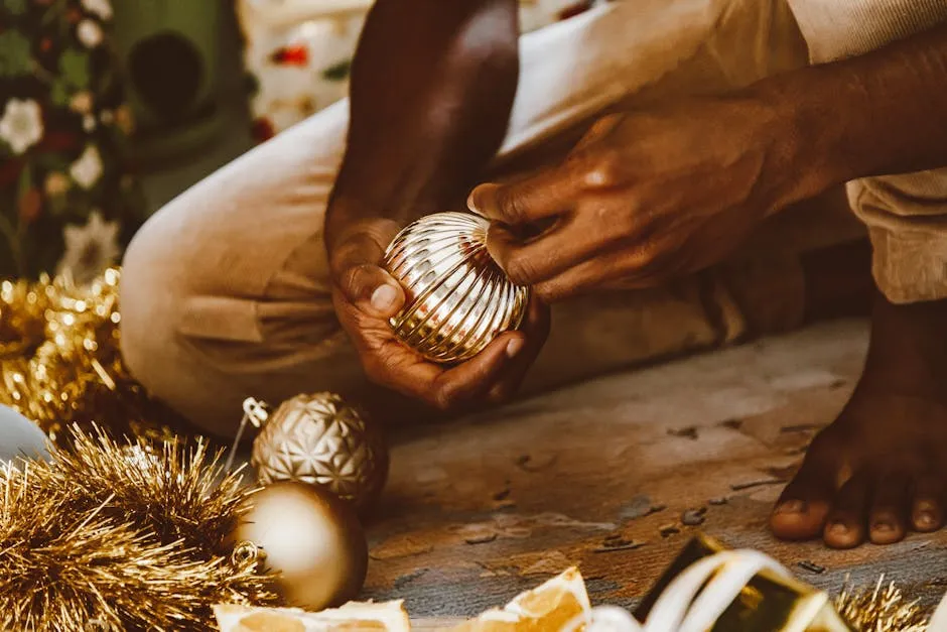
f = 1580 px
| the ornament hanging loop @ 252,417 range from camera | 36.7 inches |
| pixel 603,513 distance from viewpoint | 36.3 inches |
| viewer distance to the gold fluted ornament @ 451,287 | 31.9 inches |
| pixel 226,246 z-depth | 43.9 inches |
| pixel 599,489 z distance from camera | 37.9 inches |
